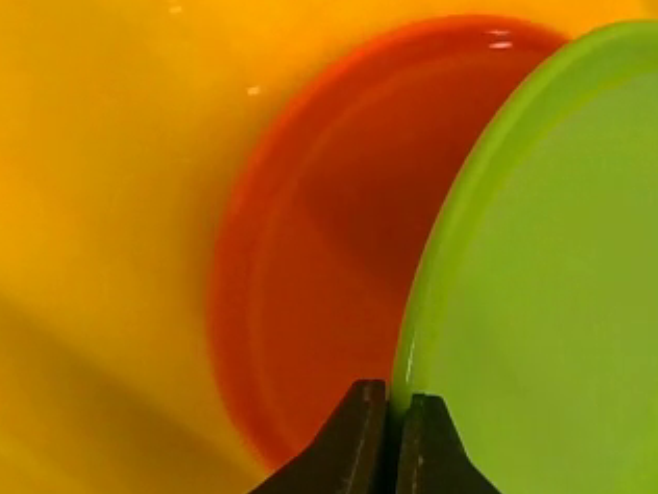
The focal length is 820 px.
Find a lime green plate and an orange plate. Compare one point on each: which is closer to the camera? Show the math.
Lime green plate: at (586, 315), depth ≈ 18.9 cm
Orange plate: at (344, 182), depth ≈ 21.2 cm
Depths: 18.9 < 21.2
Closer: lime green plate
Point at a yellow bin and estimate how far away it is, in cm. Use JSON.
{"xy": [44, 15], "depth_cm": 18.2}
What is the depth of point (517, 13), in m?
0.24
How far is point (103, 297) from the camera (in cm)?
20.5
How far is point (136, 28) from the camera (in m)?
0.19
